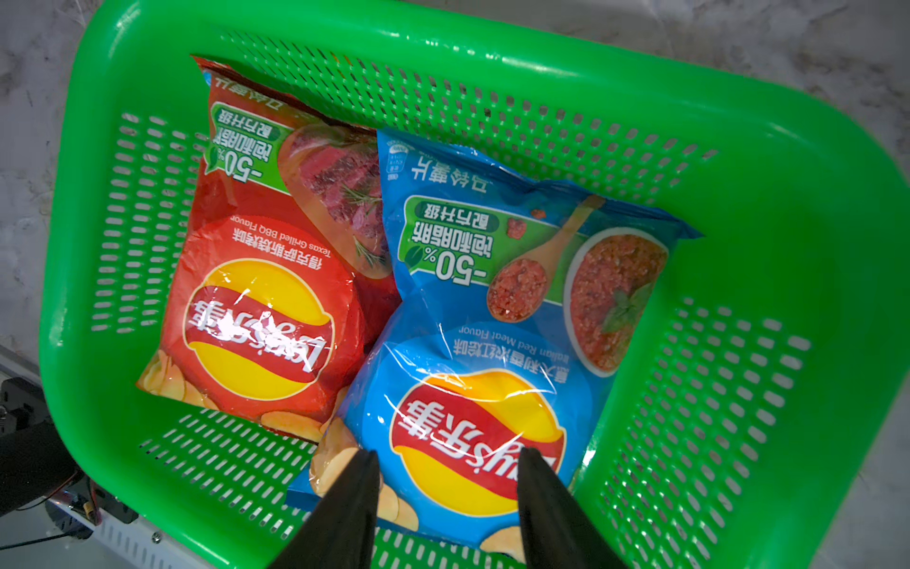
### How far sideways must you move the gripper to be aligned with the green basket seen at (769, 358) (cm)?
Best guess: 13.0cm to the right.

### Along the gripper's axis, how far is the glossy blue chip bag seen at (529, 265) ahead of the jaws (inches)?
Approx. 2.7in.

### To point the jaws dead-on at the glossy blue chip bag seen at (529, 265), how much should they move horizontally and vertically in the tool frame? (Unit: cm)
Move 3.5cm to the right and 3.0cm up.

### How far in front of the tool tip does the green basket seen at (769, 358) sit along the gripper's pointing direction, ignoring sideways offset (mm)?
I'd say 41mm.

